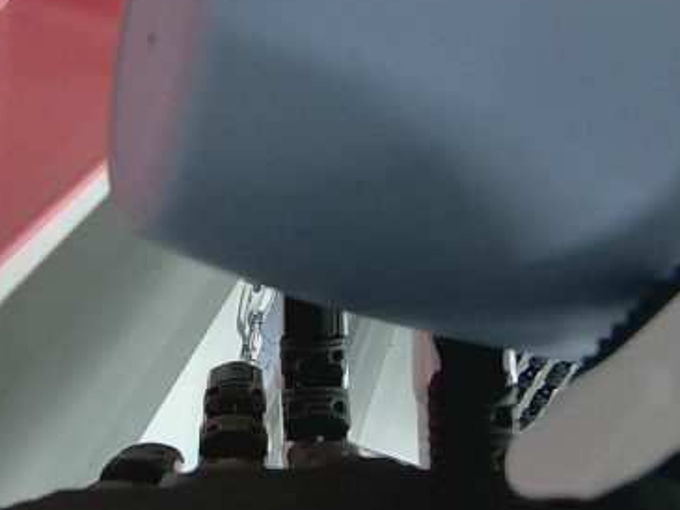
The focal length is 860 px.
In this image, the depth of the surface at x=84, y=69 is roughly 0.350 m.
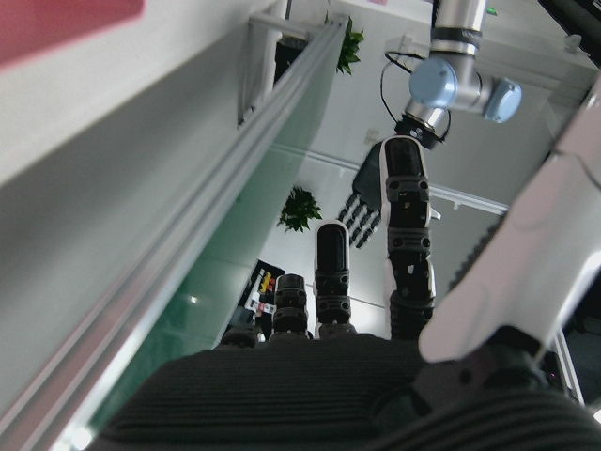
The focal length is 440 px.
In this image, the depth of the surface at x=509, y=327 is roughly 0.078 m.
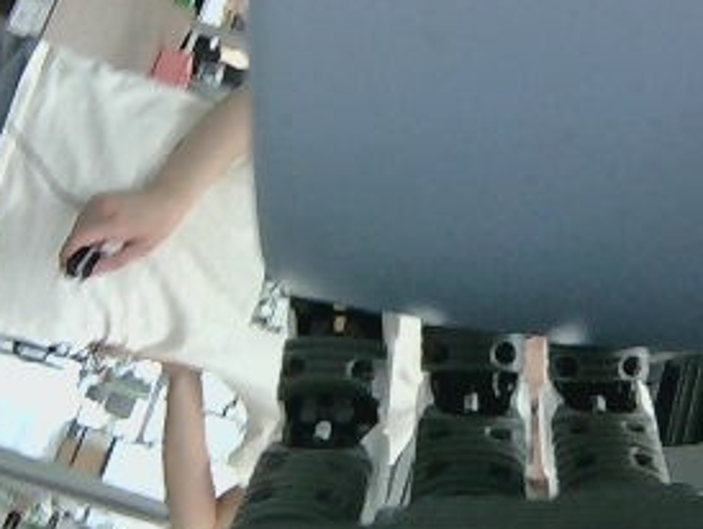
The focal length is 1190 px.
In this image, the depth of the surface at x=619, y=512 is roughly 0.111 m.
